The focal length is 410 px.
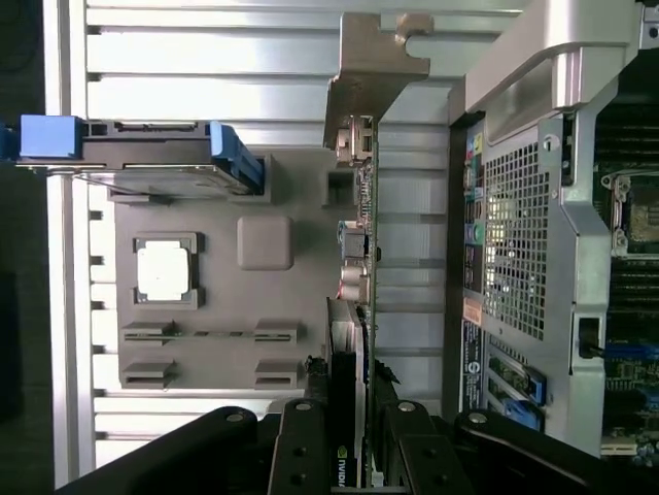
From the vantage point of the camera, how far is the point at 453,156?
0.34 metres

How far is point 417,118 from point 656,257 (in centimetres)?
23.7

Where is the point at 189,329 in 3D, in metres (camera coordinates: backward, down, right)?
(-0.360, 0.069, -0.123)

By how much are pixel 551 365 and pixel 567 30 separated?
0.17 metres

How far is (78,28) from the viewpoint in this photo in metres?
0.35

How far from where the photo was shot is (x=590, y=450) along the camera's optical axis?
0.20 m

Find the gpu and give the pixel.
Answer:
(362, 259)

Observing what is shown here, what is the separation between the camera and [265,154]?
1.041 ft

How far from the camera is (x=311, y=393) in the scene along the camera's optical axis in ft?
0.40

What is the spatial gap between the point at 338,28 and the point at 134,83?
18.7 cm

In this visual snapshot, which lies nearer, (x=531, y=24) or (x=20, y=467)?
(x=531, y=24)

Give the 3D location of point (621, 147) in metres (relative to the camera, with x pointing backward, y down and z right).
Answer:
(-0.339, -0.088, 0.248)

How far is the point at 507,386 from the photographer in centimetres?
28.7

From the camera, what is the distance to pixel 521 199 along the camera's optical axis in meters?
0.25

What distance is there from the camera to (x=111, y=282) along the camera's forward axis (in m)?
0.37

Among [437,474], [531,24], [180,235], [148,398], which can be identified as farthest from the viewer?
[148,398]

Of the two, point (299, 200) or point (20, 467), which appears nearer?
point (299, 200)

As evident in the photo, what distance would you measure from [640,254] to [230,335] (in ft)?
1.18
